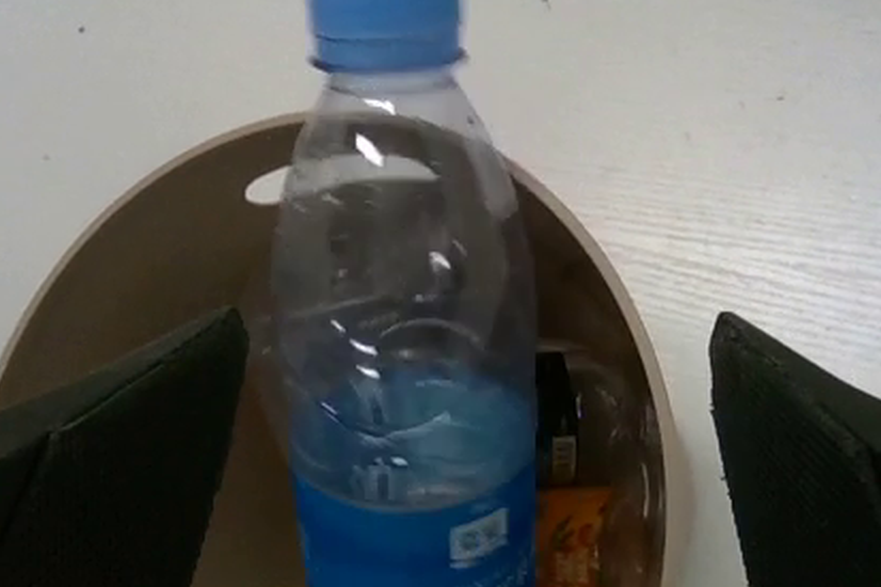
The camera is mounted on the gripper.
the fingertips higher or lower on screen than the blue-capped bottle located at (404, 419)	Higher.
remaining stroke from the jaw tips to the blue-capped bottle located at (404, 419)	0.5 centimetres.
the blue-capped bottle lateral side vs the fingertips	Left.
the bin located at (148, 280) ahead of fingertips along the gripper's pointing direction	7.0 centimetres.
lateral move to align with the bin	10.6 centimetres left.
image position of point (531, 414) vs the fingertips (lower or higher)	Lower.
